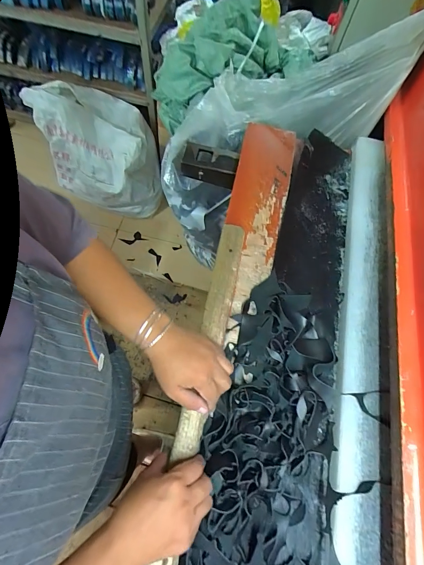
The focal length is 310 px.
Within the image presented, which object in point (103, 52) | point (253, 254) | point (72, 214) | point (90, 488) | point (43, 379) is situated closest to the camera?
point (43, 379)

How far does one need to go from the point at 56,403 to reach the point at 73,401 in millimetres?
22

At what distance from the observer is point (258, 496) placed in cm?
42.0

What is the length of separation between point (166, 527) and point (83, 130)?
1.46 metres

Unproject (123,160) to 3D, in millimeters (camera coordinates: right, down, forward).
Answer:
(-386, -533, 1338)

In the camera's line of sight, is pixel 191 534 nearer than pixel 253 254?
Yes

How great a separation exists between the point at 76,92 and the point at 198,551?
61.07 inches

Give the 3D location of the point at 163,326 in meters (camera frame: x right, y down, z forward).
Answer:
(-0.064, 0.058, 0.403)

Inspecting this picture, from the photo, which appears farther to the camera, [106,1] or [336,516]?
[106,1]

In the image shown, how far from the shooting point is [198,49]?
94.5cm

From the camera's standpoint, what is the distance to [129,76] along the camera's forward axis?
1.34m

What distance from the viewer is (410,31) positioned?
0.54 m

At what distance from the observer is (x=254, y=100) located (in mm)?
817

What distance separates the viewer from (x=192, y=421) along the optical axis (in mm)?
414

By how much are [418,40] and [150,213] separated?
1283mm

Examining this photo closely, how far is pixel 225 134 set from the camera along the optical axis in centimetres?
75.1

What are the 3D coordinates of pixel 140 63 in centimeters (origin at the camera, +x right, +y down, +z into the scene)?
(-29.8, -90.6, 126.9)

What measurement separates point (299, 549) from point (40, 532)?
1.168ft

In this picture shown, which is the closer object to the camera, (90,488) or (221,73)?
(90,488)

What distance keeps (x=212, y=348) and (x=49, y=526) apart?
0.25m

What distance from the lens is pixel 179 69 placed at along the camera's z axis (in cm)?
100.4

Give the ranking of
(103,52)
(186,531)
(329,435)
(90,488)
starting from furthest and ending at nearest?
(103,52)
(329,435)
(186,531)
(90,488)

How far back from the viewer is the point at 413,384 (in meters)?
0.42
